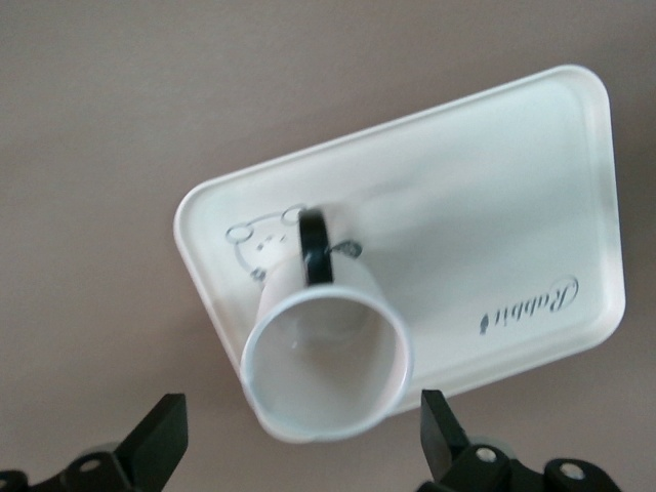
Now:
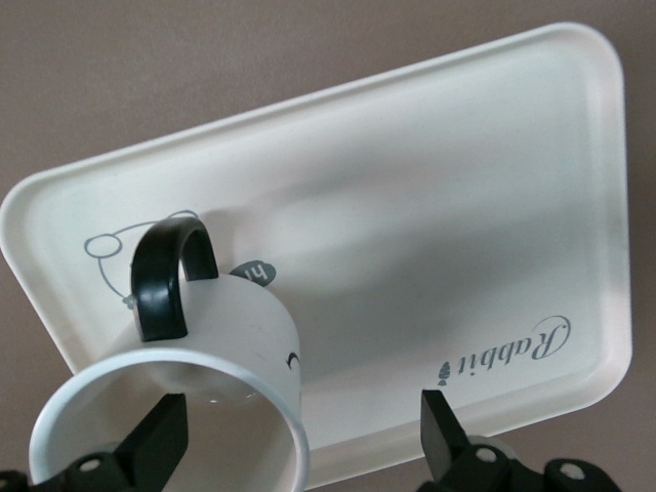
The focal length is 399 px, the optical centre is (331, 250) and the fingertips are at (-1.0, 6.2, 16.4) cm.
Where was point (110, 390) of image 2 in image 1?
[278, 326]
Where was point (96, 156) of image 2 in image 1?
[243, 169]
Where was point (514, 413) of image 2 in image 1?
[537, 354]
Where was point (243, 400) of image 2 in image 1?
[344, 343]
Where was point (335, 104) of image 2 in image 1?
[408, 126]
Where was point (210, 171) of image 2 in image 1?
[319, 176]
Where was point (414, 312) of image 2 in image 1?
[462, 276]
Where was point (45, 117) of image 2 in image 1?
[207, 143]
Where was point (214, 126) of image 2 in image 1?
[326, 145]
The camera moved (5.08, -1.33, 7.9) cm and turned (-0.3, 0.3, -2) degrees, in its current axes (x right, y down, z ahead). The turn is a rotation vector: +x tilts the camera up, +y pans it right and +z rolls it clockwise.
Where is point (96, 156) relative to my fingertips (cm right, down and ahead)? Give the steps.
In image 1: (243, 169)
Lens distortion: small
Corrected for the turn = (243, 169) rotated by (0.3, -0.3, 2) degrees = (244, 164)
Disparity in x = 244 - 96 = 148 px
Pixels from centre = 244 - 331 = -87 px
Depth = (focal length * move right - pixels from centre * move ahead) / disparity = (399 * 5.08 - (-87) * 7.9) / 148 = (2026.92 - (-687.3)) / 148 = 2714.22 / 148 = 18.3 cm
Right of the camera ≈ -10.9 cm
Down from the camera ≈ -4.4 cm
Offset = (right, down, depth) - fingertips = (-10.9, -4.4, 18.3) - (-1.0, 6.2, 16.4) = (-9.9, -10.6, 1.9) cm
Would closing now pinch that exact spot? no
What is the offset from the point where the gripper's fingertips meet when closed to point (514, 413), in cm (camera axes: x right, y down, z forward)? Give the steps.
In image 1: (537, 354)
Lens distortion: small
Corrected for the turn = (537, 354) rotated by (0.3, -0.3, 2) degrees = (530, 359)
Disparity in y = 359 - 413 = -54 px
Pixels from centre = 359 - 250 = 109 px
Depth = (focal length * move down - pixels from centre * move ahead) / disparity = (399 * (-1.33) - 109 * 7.9) / (-54) = (-530.67 - 861.1) / (-54) = -1391.77 / (-54) = 25.8 cm
Right of the camera ≈ 11.9 cm
Down from the camera ≈ 10.6 cm
Offset = (right, down, depth) - fingertips = (11.9, 10.6, 25.8) - (-1.0, 6.2, 16.4) = (12.9, 4.4, 9.4) cm
Would closing now pinch that exact spot? no
